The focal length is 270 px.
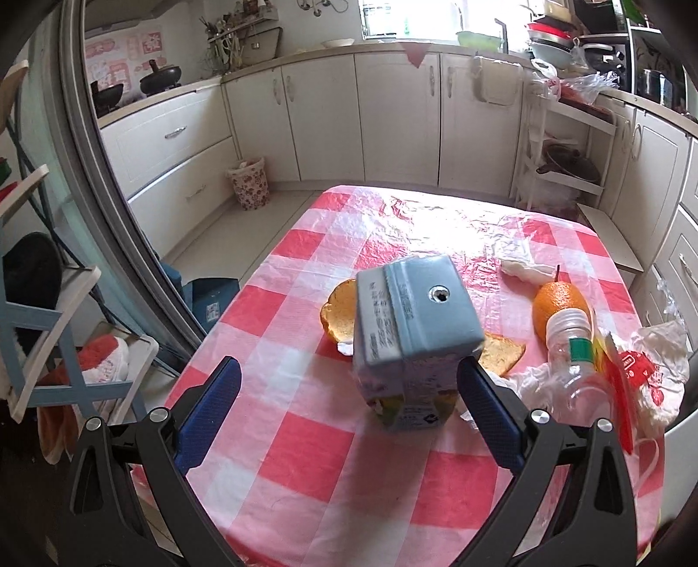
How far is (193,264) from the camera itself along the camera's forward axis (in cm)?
109.0

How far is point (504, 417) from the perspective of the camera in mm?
69

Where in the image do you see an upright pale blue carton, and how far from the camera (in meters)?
(415, 349), 0.087 meters

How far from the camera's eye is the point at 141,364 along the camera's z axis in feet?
1.04

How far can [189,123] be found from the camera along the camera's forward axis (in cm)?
96.3

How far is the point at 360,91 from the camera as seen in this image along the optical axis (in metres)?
0.98

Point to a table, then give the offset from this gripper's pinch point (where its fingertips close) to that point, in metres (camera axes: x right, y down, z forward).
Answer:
(306, 458), offset (-0.029, 0.088, 0.027)

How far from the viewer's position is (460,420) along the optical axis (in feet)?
0.55

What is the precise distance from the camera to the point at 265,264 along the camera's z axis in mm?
316

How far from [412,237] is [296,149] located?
3.951 feet

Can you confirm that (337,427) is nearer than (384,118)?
Yes

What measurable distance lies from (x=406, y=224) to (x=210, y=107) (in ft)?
4.50

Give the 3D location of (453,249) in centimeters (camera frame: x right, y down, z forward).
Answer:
(12.9, -4.1, 30.7)

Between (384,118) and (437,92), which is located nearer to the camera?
(437,92)

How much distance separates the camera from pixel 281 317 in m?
0.26

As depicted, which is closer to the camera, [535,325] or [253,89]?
[535,325]

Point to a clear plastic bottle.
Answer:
(576,371)

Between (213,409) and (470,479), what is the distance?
167 millimetres

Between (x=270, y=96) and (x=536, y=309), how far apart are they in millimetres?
1436

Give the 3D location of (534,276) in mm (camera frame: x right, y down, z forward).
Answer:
(205, -8, 244)
